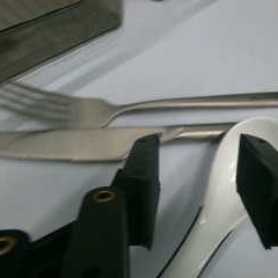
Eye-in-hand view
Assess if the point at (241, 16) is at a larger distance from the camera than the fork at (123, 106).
Yes.
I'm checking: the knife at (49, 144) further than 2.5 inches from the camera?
Yes.
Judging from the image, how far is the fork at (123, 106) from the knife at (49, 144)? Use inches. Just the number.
1.9
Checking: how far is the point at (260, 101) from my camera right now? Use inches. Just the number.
6.8
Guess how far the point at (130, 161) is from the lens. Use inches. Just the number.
3.2
